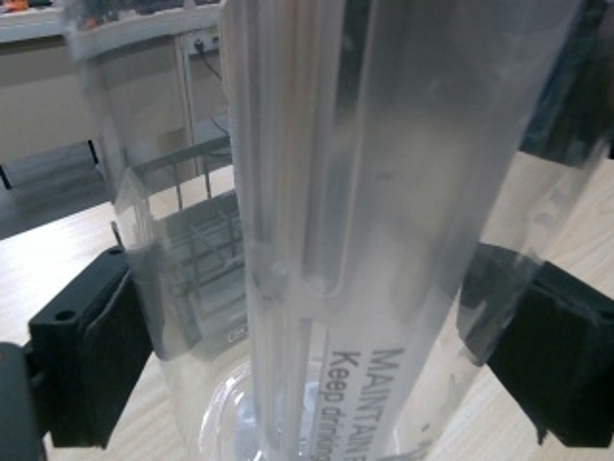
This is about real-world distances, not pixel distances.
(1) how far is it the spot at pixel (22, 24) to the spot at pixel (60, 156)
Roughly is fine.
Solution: Just about 1.14 metres.
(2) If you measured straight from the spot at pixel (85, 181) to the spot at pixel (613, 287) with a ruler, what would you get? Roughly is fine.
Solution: Best guess: 2.06 metres.
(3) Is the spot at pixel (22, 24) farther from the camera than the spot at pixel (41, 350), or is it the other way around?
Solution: The spot at pixel (22, 24), I'd say.
